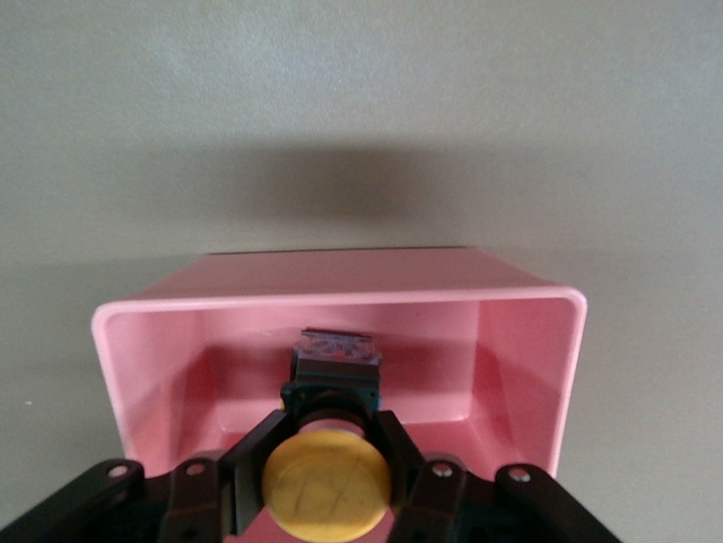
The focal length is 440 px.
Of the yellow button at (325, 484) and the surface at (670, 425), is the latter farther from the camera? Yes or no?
yes

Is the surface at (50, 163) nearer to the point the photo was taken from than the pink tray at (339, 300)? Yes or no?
no

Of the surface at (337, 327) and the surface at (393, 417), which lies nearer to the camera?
the surface at (393, 417)

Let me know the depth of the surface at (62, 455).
roughly 213mm

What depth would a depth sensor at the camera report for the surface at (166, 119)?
roughly 169mm

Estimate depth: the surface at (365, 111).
roughly 174mm

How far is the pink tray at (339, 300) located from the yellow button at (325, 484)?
roughly 54mm

